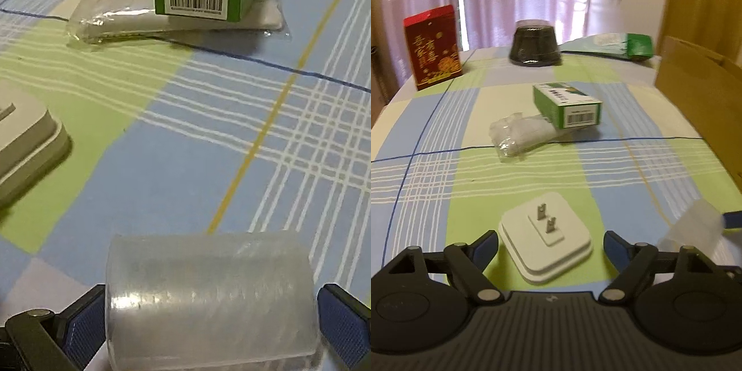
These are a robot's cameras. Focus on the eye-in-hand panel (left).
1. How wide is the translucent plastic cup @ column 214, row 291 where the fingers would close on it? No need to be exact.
Maybe 0.04 metres.
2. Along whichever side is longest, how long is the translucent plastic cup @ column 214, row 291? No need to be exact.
Looks like 0.06 metres.
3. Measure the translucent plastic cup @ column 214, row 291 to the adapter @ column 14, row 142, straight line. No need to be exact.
roughly 0.13 metres
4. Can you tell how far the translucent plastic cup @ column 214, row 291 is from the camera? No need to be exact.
0.12 metres, roughly.
